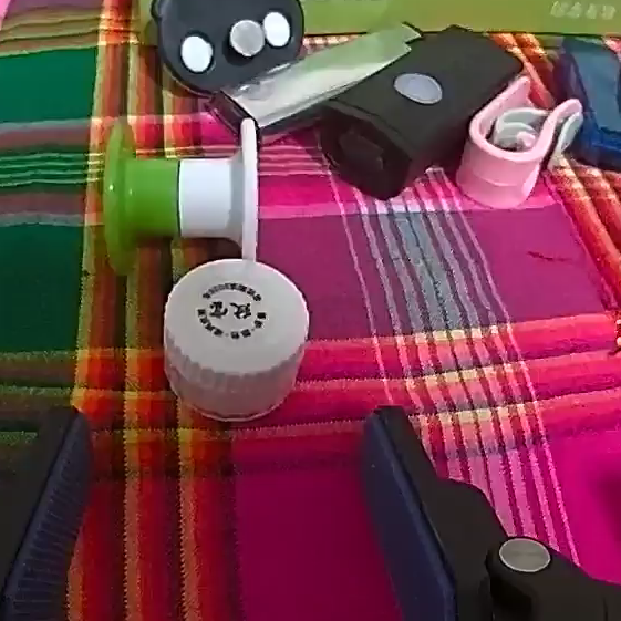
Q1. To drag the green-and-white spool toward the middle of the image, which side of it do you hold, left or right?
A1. Right

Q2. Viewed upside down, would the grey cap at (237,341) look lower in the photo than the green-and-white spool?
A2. No

